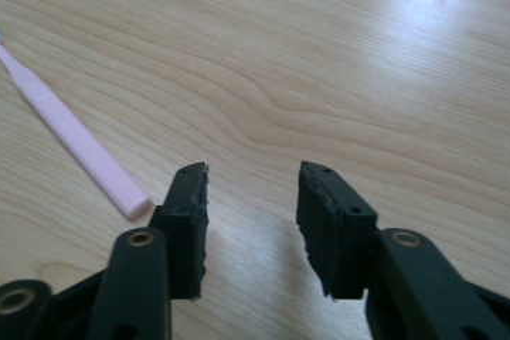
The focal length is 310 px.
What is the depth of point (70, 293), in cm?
6.2
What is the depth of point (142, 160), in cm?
14.6
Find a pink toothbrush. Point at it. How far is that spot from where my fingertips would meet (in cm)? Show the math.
Where the fingertips would meet: pixel (250, 187), depth: about 11.2 cm
Pink toothbrush: pixel (129, 197), depth: about 13.5 cm
Forward = object depth - fingertip depth = 13.5 - 11.2 = 2.3 cm
Right of the fingertips: about -5.1 cm
Down from the fingertips: about 0.6 cm
Straight-line distance = sqrt(forward^2 + right^2 + down^2) = sqrt(2.3^2 + (-5.1)^2 + 0.6^2) = 5.6 cm
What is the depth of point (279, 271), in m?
0.119
